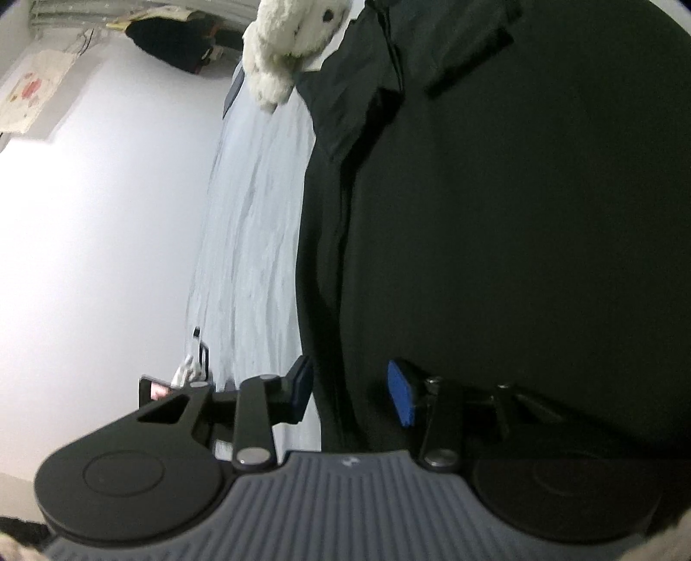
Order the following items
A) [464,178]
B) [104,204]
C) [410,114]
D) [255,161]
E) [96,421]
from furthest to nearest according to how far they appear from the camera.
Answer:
[104,204] → [96,421] → [255,161] → [410,114] → [464,178]

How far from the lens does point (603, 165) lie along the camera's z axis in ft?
0.267

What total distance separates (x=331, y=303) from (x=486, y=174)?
5.16 inches

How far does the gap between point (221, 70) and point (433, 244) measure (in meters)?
2.703

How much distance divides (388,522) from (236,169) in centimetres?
72.4

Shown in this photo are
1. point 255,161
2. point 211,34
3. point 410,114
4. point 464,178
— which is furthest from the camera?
point 211,34

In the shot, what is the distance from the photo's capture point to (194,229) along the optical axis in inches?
62.92

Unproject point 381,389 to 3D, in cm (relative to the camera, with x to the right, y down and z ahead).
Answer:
(1.6, 5.1, 15.3)

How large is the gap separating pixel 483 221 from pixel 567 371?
0.072 meters

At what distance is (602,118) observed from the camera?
3.12 inches

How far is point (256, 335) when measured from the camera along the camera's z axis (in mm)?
349

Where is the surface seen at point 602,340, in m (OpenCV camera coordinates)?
(0.079, 0.017, 0.077)

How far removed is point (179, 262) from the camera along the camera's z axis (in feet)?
4.945

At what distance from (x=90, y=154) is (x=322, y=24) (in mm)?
1816

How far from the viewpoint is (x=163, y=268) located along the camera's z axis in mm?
1447

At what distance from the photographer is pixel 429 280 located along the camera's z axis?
0.149 meters

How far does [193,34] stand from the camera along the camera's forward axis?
5.115 ft

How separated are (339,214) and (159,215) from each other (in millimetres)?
1666

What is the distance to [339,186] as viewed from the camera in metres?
0.225

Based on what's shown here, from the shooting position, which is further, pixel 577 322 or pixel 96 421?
pixel 96 421

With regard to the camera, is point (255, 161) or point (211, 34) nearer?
point (255, 161)

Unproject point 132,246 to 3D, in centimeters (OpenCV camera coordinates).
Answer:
(-111.0, -20.6, 138.0)

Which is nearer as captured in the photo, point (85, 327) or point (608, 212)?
point (608, 212)
